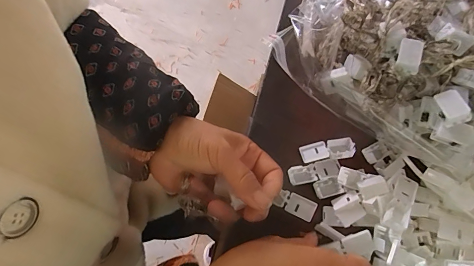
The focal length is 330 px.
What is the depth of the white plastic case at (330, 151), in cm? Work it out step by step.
Endpoints: (300, 154), (355, 146)
Real size: about 5.8 cm
Apparent size = sqrt((355 - 300)^2 + (154 - 146)^2) = 56 px
Depth = focal length * real size / apparent size = 330 * 5.8 / 56 = 34.2 cm
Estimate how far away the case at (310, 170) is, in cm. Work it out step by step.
Endpoints: (288, 177), (340, 166)
Real size: about 5.5 cm
Apparent size = sqrt((340 - 288)^2 + (177 - 166)^2) = 53 px
Depth = focal length * real size / apparent size = 330 * 5.5 / 53 = 34.2 cm
